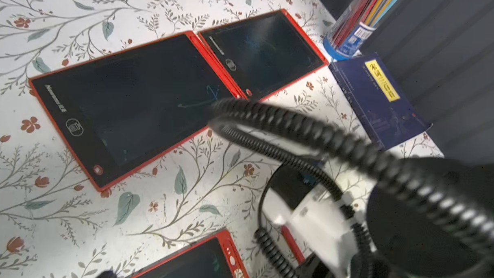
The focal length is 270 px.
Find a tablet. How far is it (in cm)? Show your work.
Position in the image: (127, 104)
Edge pixels: (62, 137), (206, 50)
Apparent span = √((206 − 62)² + (137 − 50)²) = 168 px
Actual span ≈ 21.5 cm
Distance from the camera = focal length × actual span / apparent span = 270 × 21.5 / 168 = 34.6 cm
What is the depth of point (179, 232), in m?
0.288
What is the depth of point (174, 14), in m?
0.429
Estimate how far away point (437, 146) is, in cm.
61.7
